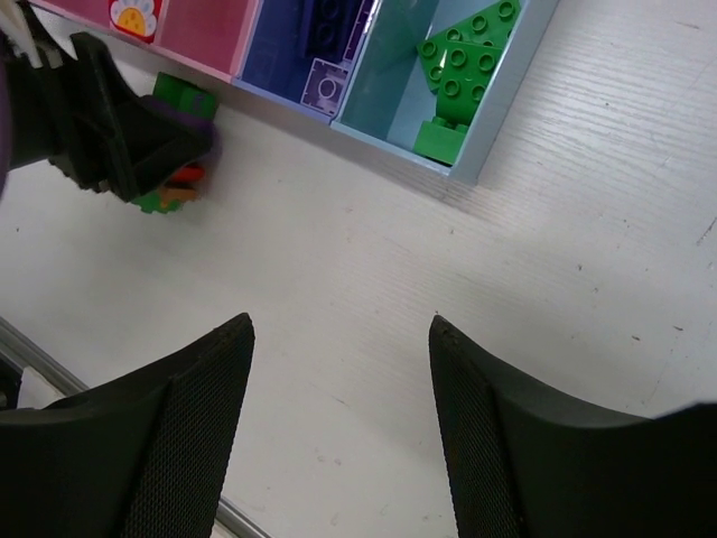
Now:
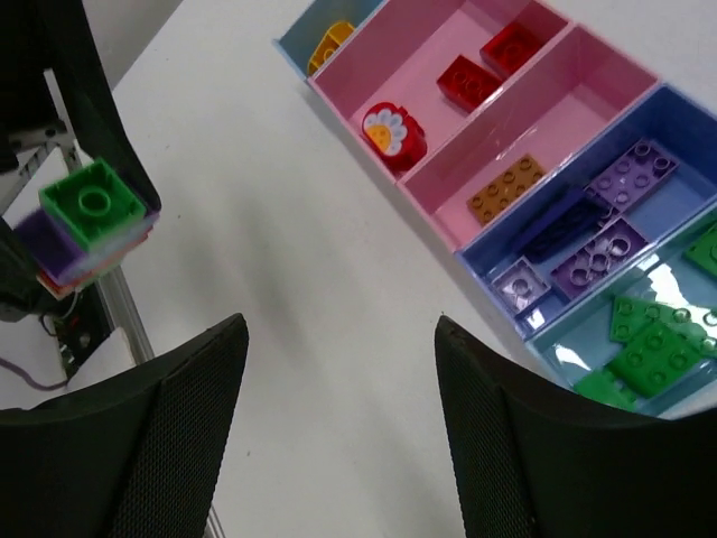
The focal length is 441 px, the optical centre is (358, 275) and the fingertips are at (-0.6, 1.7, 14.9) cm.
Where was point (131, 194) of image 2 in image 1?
out of view
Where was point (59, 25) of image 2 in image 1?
out of view
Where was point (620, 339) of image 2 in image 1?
[438, 83]
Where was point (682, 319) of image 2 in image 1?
[482, 29]
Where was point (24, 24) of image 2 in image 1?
out of view
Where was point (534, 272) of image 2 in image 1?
[336, 67]
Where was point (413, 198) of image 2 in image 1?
[178, 55]
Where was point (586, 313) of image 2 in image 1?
[398, 77]
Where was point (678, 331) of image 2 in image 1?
[483, 41]
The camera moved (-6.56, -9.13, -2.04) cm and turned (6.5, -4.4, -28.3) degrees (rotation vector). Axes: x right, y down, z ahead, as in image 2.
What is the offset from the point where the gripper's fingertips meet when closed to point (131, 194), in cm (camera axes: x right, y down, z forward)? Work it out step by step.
Same point in image 1: out of view, so can't triangulate
Estimated depth ≈ 21.3 cm
Right of the camera = (x - centre x) × depth / focal length = (131 - 358) × 21.3 / 441 = -11.0 cm
Down from the camera = (y - centre y) × depth / focal length = (194 - 275) × 21.3 / 441 = -3.9 cm
Offset = (right, down, depth) - fingertips = (-11.0, -3.9, 21.3) - (-0.6, 1.7, 14.9) = (-10.4, -5.6, 6.4) cm
Would the fingertips close on that exact spot? no
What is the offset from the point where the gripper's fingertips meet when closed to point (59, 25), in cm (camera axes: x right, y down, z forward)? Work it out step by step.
Same point in image 1: out of view, so can't triangulate
Estimated depth ≈ 21.7 cm
Right of the camera ≈ -14.9 cm
Down from the camera ≈ -12.5 cm
Offset = (right, down, depth) - fingertips = (-14.9, -12.5, 21.7) - (-0.6, 1.7, 14.9) = (-14.3, -14.2, 6.8) cm
Would the fingertips close on that exact spot? no
